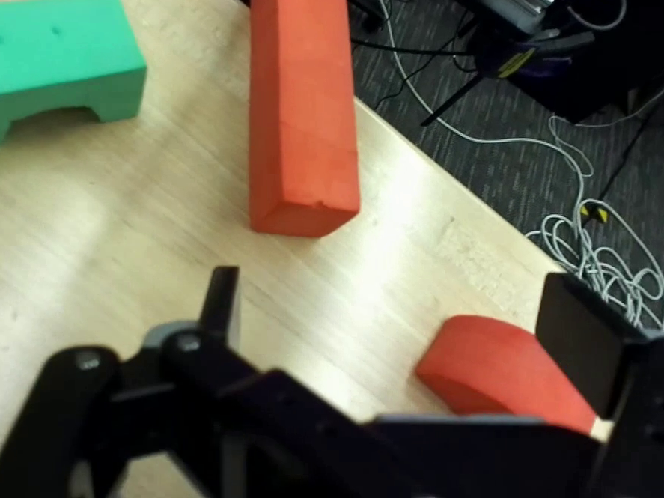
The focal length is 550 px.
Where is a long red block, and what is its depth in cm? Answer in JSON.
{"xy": [311, 93], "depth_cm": 23.5}
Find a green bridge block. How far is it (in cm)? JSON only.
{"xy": [28, 64], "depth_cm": 19.5}
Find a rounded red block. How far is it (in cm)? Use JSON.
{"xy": [486, 368], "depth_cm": 23.3}
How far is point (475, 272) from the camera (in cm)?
28.4
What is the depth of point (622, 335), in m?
0.125
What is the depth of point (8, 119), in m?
0.205
